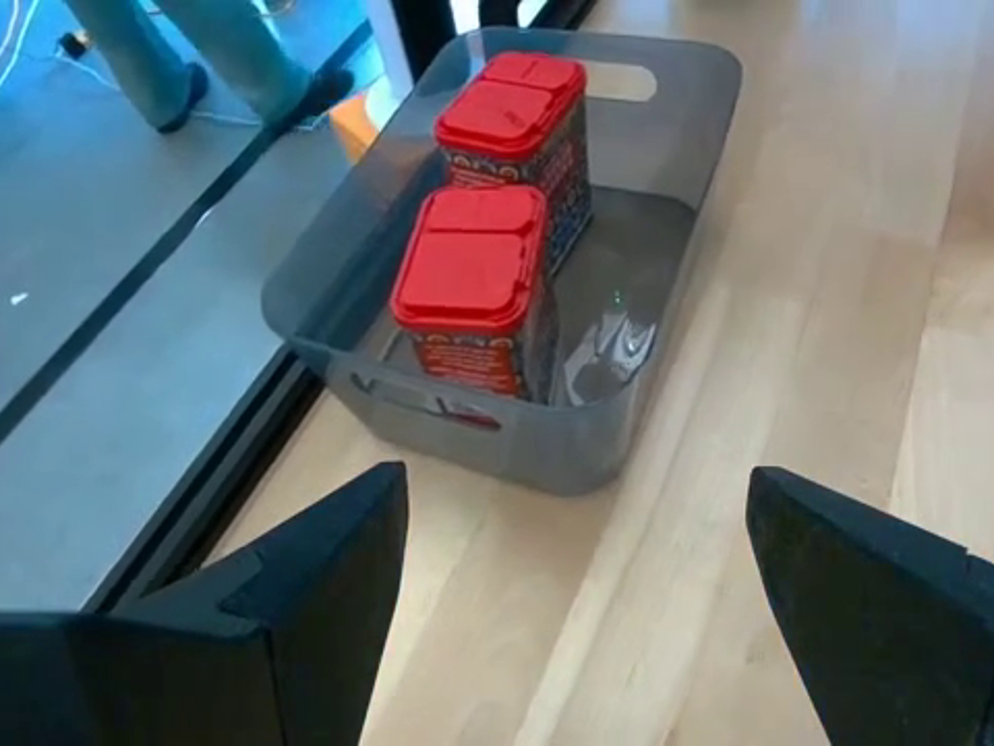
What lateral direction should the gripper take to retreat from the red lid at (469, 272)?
Right
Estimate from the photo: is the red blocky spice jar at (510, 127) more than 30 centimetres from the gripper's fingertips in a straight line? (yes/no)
No
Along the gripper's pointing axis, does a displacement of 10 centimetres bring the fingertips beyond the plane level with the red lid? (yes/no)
No
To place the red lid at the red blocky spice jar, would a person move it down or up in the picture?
Up
